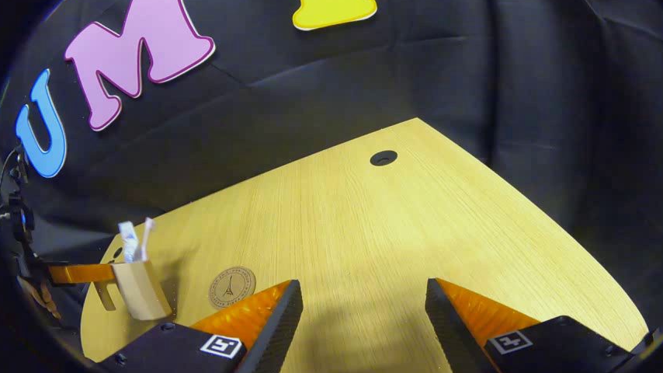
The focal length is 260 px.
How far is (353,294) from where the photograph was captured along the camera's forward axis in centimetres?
25.0

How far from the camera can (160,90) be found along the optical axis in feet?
1.283

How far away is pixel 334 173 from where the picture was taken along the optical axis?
0.488m

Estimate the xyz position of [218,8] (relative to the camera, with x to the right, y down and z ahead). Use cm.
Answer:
(-22.0, -36.3, 31.3)

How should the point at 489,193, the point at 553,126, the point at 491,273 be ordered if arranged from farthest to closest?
the point at 553,126
the point at 489,193
the point at 491,273

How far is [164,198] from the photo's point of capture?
0.602 m

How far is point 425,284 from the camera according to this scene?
22.9 cm

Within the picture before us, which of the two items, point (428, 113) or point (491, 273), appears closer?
point (491, 273)

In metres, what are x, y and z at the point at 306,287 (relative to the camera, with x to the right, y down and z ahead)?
(-0.032, 0.138, 0.279)

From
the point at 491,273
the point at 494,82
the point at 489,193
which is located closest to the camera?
the point at 491,273

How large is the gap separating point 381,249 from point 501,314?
0.210m

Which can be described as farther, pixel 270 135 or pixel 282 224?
pixel 270 135

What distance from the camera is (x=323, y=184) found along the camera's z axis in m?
0.468

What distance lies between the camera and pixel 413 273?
0.804 ft

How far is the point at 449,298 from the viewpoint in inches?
4.37

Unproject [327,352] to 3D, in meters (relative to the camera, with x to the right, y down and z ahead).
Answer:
(-0.009, 0.187, 0.198)

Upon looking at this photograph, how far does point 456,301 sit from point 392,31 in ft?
1.708

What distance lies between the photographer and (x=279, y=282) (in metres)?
0.301

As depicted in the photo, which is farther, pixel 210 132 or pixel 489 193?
pixel 210 132

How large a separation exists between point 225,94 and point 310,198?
0.294 metres

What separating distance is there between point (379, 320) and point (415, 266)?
80 millimetres

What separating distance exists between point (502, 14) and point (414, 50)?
0.245 meters

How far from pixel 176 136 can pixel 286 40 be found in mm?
331
